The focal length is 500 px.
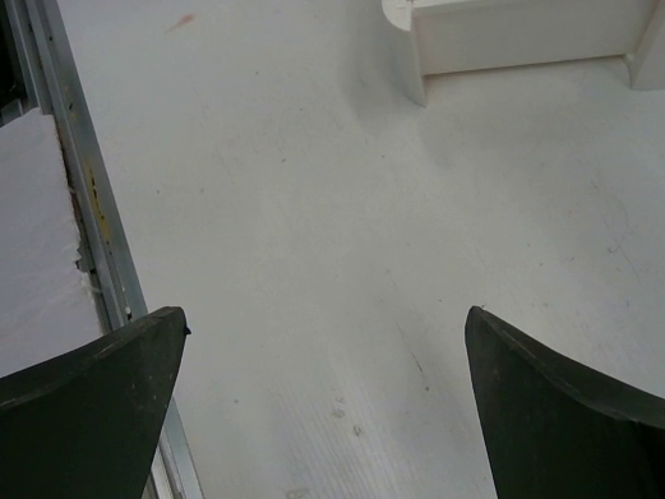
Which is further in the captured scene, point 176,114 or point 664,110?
point 176,114

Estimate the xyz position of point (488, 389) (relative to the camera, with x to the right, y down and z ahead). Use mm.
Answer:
(40, 36, 126)

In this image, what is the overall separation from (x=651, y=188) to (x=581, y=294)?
2.96 inches

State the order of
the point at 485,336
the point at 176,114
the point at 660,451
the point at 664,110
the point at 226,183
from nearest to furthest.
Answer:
1. the point at 660,451
2. the point at 485,336
3. the point at 664,110
4. the point at 226,183
5. the point at 176,114

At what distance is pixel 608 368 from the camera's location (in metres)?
0.263

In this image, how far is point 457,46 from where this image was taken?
1.002 feet

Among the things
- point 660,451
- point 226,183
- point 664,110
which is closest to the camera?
point 660,451

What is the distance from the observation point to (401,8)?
0.278m

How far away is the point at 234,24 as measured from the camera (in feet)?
1.351

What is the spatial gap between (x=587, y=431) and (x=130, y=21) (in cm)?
48.9

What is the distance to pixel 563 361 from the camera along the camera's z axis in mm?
101

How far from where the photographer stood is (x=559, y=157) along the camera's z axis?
0.998 ft

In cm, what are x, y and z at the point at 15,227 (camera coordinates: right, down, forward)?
(-25.9, -1.8, 41.3)

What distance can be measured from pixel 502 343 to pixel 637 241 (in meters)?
0.211

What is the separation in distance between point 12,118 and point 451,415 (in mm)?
453

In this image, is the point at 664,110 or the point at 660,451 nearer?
the point at 660,451

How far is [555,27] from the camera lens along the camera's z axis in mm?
285

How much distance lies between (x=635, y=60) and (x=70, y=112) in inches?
17.07

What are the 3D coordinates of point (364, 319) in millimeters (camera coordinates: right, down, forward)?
(20, 44, 309)

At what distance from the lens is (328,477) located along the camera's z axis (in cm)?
28.7

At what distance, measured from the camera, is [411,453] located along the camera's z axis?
0.278 metres

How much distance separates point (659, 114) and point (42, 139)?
1.530 feet

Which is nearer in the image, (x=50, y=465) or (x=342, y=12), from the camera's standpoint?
(x=50, y=465)
